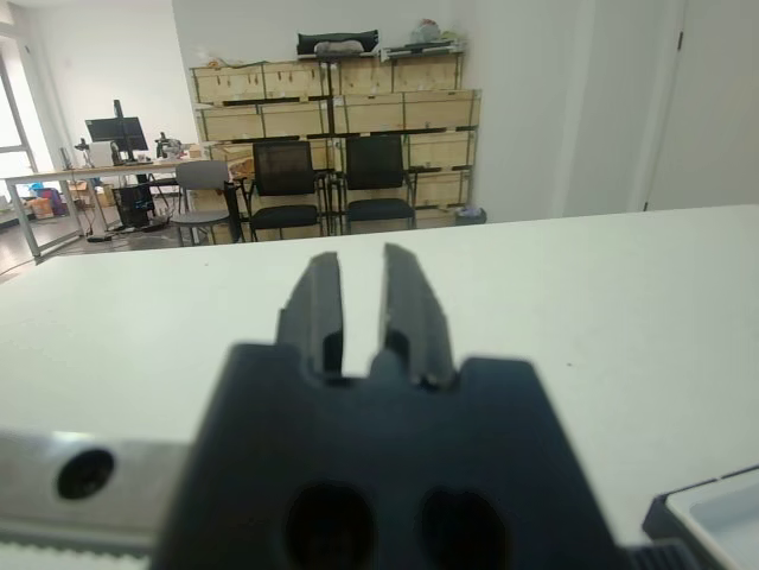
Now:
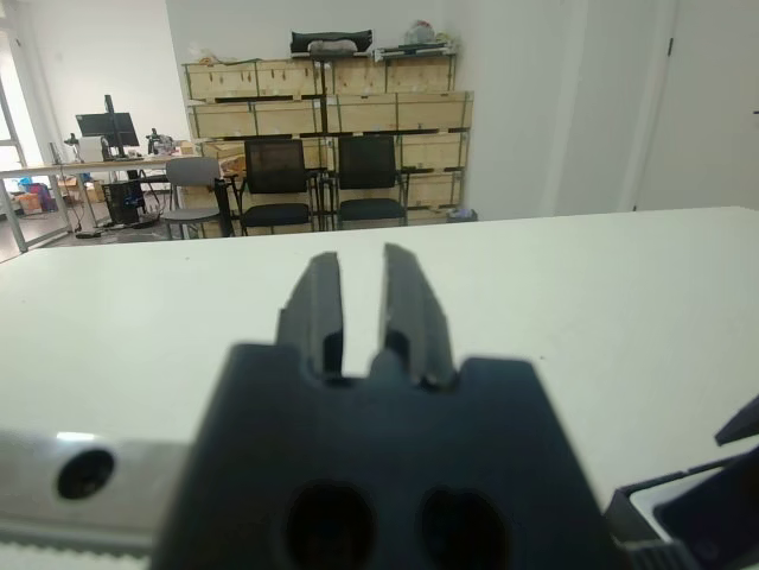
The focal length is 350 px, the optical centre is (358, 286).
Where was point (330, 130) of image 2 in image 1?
[337, 130]
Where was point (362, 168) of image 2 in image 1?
[369, 168]
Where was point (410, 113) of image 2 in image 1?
[418, 112]
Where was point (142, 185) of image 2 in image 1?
[152, 189]
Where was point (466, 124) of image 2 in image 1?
[474, 122]
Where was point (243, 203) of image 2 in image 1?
[252, 205]
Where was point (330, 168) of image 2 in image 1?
[337, 168]
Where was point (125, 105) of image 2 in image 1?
[133, 109]
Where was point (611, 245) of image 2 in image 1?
[628, 246]
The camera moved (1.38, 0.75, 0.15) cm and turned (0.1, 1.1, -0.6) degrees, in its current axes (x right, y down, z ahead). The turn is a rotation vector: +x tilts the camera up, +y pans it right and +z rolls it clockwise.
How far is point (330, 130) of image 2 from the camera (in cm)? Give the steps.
In image 1: (337, 130)
Lens distortion: small
Without the rotation = (337, 130) rotated by (-0.1, -1.1, 0.6) degrees = (332, 130)
Disparity in x = 332 - 330 = 2 px, too small to triangulate
Estimated depth: about 249.7 cm
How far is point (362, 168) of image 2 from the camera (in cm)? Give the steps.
In image 1: (369, 168)
Lens distortion: small
Without the rotation = (369, 168) rotated by (-0.1, -1.1, 0.6) degrees = (364, 169)
Disparity in x = 364 - 362 = 2 px, too small to triangulate
Estimated depth: about 240.5 cm
